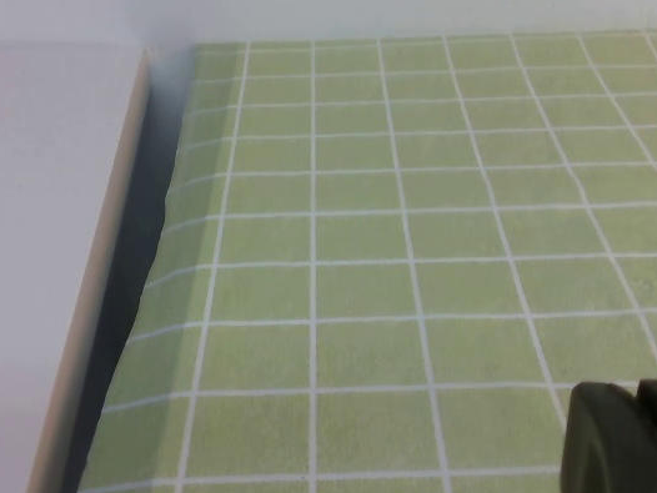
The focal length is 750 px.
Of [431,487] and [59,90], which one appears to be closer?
[431,487]

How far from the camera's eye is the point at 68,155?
46.7 cm

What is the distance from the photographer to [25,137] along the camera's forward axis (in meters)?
0.484

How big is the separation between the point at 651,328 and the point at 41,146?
365 mm

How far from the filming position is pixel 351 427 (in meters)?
0.299

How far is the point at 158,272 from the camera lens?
383 mm

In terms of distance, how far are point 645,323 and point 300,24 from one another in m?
0.355

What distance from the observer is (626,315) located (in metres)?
0.345

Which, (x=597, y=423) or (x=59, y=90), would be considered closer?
(x=597, y=423)

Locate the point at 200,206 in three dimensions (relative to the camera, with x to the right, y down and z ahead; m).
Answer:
(-0.071, -0.022, 0.420)

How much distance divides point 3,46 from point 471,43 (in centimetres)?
36.0

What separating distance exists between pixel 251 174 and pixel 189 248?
0.073 m

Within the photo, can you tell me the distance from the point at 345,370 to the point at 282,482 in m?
0.060

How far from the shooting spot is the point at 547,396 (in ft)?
1.015

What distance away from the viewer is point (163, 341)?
0.342m

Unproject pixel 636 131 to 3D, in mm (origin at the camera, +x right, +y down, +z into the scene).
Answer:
(190, -71, 469)

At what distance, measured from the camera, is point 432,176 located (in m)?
0.436

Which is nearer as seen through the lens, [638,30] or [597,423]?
[597,423]

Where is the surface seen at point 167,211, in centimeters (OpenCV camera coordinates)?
(-9.0, -2.0, 42.4)

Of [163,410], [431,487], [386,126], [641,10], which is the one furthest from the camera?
[641,10]

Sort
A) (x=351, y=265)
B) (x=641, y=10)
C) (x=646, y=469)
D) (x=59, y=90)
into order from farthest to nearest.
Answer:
(x=641, y=10), (x=59, y=90), (x=351, y=265), (x=646, y=469)

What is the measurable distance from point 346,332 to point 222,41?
0.329 metres

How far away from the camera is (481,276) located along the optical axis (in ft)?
1.206
